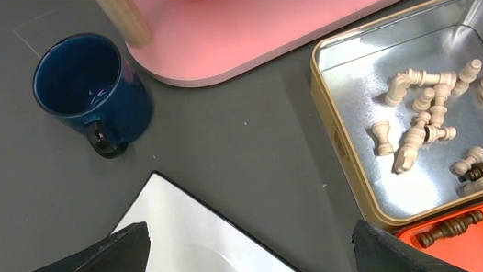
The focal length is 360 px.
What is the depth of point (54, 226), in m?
0.38
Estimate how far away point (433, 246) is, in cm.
31.8
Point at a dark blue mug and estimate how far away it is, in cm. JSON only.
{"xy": [86, 85], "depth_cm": 38.2}
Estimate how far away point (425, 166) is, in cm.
33.8
